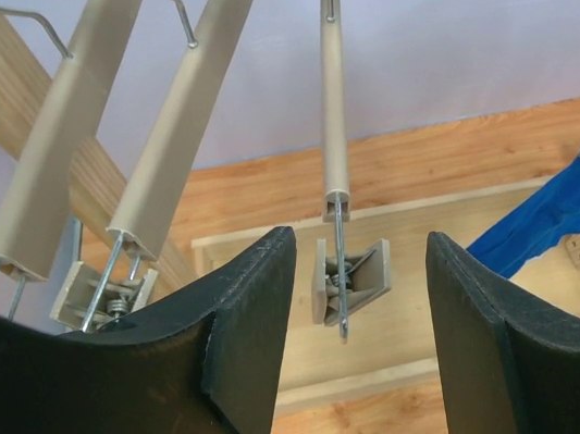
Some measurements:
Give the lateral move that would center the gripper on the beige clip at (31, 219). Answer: Approximately 12.0 cm to the left.
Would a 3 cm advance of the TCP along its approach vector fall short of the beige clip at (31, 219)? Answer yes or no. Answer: no
